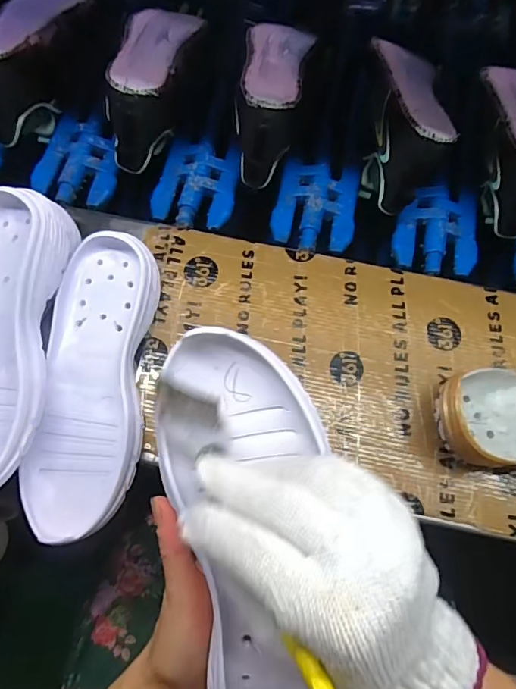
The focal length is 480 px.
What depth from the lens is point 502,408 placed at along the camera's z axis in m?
0.412

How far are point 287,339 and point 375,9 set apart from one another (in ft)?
1.724

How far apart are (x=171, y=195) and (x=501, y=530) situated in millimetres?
472

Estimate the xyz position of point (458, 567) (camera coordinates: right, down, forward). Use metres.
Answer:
(0.404, 0.449, 0.961)

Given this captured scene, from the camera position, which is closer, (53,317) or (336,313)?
(53,317)

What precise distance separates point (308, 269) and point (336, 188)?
5.30 inches

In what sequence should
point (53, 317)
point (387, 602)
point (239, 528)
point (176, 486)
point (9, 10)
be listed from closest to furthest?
point (387, 602) < point (239, 528) < point (176, 486) < point (53, 317) < point (9, 10)

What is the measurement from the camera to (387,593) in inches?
6.94

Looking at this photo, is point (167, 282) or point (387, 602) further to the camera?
point (167, 282)

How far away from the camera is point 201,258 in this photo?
478 millimetres

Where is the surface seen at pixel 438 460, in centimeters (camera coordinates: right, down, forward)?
(16.0, 10.3, 42.2)

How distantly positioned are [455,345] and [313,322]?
13.7 cm

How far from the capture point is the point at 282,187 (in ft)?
1.822

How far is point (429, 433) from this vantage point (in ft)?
1.400

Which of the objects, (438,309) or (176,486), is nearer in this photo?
(176,486)

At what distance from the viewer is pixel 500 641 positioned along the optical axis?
3.003ft

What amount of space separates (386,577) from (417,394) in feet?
0.912

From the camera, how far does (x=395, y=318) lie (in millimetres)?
462

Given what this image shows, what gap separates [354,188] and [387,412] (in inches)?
10.83

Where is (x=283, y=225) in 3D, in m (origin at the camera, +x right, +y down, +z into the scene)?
(0.029, -0.135, 0.539)

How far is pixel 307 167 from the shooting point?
1.832 feet

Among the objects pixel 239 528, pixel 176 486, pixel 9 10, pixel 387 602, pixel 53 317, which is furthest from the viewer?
pixel 9 10

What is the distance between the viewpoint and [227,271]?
47.3 cm
